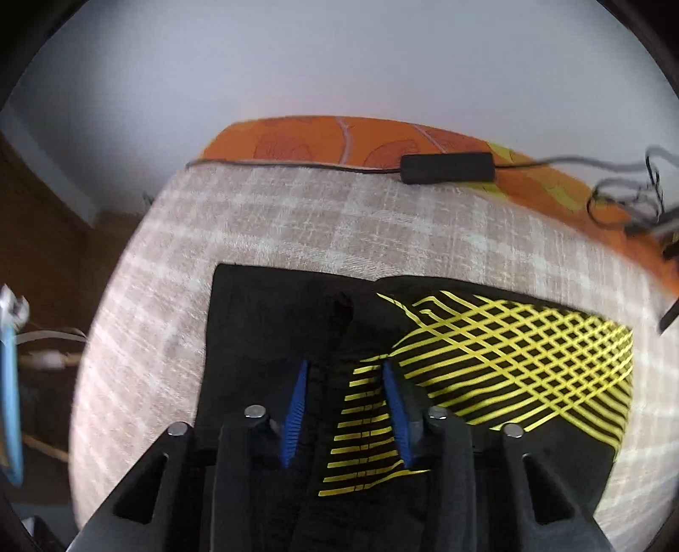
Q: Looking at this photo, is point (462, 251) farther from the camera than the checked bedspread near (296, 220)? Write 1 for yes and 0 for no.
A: 0
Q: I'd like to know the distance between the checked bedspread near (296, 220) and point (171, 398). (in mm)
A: Around 176 mm.
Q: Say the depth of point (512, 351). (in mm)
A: Around 129 mm.
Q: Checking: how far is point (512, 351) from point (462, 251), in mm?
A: Around 82 mm.
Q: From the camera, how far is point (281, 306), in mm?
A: Around 175 mm.
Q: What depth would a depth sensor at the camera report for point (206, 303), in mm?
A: Around 192 mm.
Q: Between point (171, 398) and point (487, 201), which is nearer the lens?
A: Point (171, 398).
